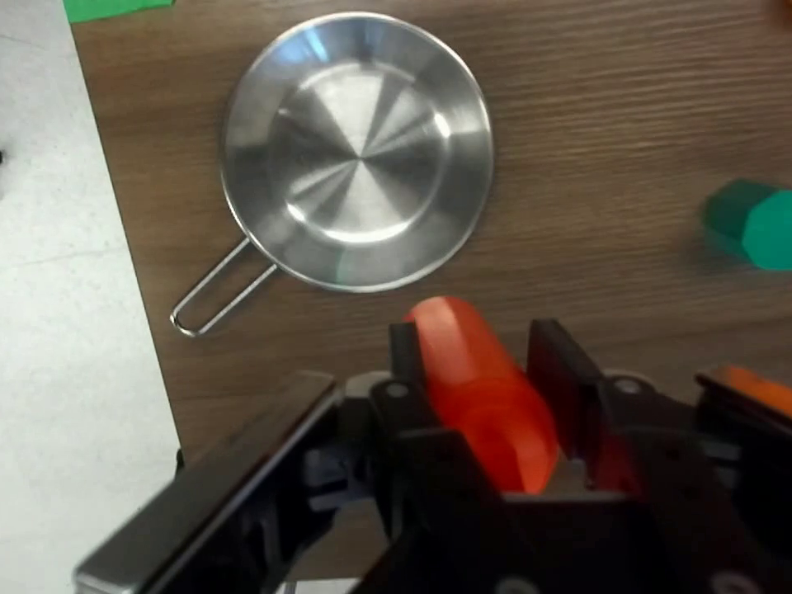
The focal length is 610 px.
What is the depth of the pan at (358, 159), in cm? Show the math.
True size ≈ 13.5 cm
Edges: (220, 157), (474, 227)
Apparent size = √((474 − 220)² + (227 − 157)²) = 263 px
Distance = focal length × true size / apparent size = 610 × 13.5 / 263 = 31.3 cm
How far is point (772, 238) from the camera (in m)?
0.286
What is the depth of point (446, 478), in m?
0.092
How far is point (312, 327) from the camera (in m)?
0.364
